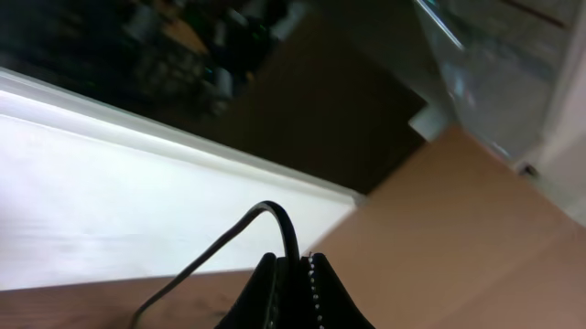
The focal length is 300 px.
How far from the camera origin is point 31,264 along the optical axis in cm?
48.3

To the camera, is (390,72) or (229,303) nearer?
(229,303)

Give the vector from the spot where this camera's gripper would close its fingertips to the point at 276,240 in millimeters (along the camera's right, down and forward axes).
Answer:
(-58, 197, 811)

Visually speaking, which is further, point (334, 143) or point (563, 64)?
point (563, 64)

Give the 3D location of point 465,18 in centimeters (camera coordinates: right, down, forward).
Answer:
(131.5, -113.4, 227.5)

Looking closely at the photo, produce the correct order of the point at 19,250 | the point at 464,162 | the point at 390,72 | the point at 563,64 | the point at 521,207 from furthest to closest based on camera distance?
the point at 563,64
the point at 390,72
the point at 464,162
the point at 521,207
the point at 19,250

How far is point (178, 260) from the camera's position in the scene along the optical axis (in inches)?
27.61

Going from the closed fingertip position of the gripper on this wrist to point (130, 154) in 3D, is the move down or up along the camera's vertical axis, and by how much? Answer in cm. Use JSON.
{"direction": "up", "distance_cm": 4.9}

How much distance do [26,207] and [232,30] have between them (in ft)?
6.339

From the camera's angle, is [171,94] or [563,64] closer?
[563,64]

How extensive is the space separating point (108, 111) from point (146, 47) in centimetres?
175.2

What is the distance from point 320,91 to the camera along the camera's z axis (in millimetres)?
1183

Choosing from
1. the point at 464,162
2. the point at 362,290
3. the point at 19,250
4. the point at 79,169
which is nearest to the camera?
the point at 79,169

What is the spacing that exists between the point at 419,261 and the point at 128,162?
0.796m

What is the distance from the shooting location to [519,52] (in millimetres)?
1954

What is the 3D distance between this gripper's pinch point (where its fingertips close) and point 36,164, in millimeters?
430

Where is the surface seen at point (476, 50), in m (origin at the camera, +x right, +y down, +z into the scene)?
(1.427, -0.903, 2.320)

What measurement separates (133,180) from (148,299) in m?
0.340

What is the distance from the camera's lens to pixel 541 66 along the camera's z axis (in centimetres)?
179.7

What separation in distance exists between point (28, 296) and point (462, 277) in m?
0.956

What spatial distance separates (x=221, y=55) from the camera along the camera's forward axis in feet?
7.017

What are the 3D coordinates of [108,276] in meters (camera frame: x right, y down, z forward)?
(-0.389, 0.232, 0.613)

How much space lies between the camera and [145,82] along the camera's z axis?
196.4 cm

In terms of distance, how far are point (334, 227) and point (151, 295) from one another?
0.608m

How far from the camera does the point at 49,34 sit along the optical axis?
52.74 inches

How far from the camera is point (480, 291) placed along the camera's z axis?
0.763m

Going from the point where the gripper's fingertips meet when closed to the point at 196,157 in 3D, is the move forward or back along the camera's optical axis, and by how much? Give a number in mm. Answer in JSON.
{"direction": "forward", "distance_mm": 419}
